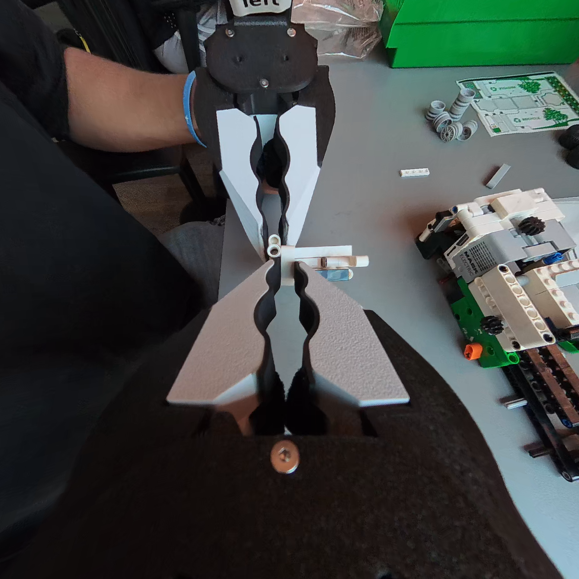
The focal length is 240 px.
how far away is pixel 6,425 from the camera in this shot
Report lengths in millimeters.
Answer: 170 mm
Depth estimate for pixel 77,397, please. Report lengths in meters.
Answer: 0.210 m
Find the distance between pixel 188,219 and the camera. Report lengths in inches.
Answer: 43.4 in
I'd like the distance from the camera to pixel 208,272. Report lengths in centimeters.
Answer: 41.1 cm
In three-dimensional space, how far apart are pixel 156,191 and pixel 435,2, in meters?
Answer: 1.293 m
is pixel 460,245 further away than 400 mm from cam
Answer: no
